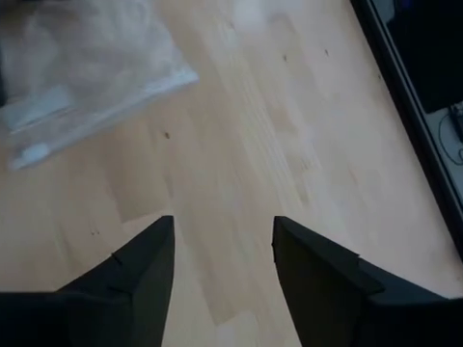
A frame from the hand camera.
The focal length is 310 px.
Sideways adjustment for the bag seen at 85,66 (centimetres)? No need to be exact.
10cm to the left
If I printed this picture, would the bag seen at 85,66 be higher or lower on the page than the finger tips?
higher
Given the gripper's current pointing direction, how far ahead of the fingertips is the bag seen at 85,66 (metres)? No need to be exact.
0.17m
